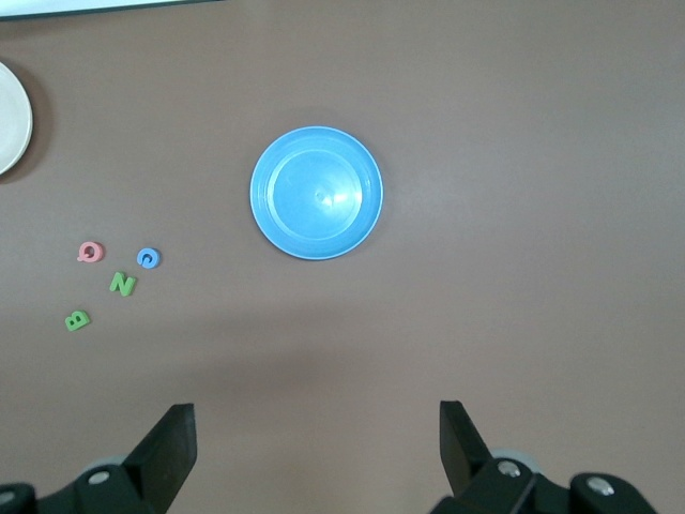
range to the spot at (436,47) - 63.1 cm.
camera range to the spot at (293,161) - 63.2 cm.
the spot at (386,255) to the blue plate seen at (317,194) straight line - 14.2 cm.
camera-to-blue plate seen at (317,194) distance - 63.3 cm.
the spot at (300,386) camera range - 64.5 cm.
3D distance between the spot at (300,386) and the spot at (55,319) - 40.2 cm.
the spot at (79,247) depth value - 64.8 cm.
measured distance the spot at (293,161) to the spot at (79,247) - 36.5 cm.
